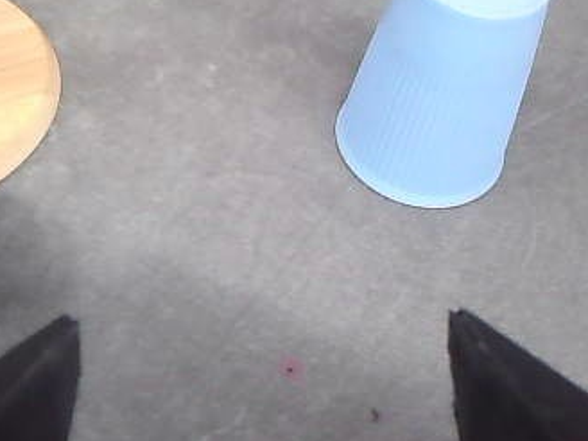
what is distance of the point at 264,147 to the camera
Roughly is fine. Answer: about 39 centimeters
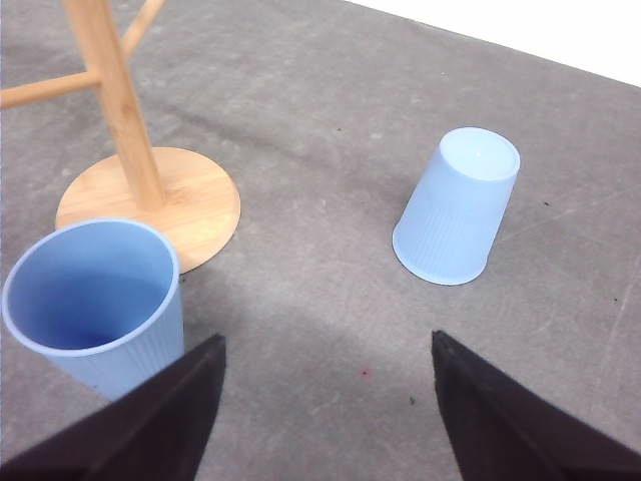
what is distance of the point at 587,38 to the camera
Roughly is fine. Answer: about 59 centimeters
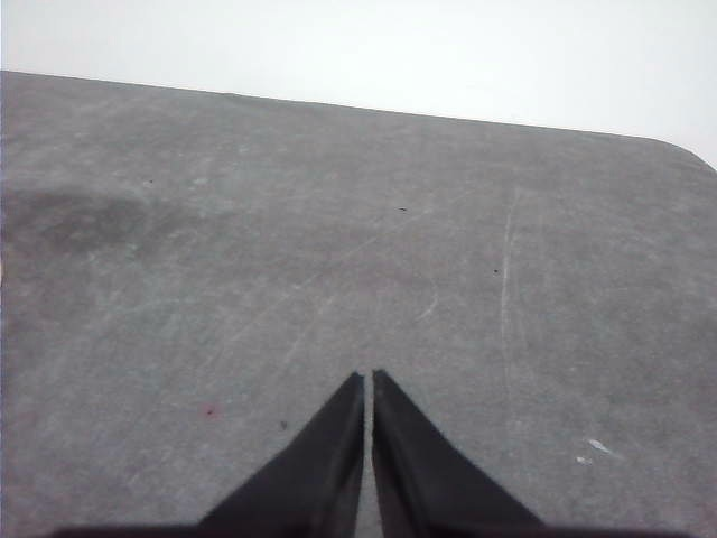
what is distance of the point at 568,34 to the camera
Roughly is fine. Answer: about 62 centimeters
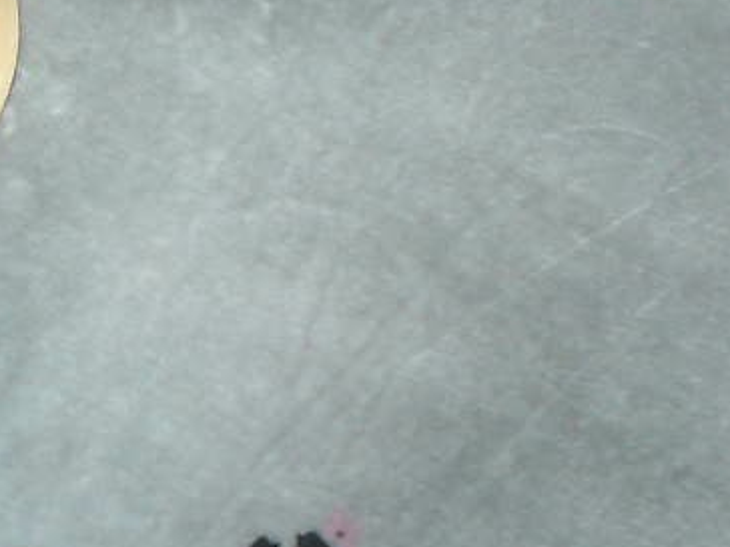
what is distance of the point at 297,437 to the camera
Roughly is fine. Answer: about 25 centimeters
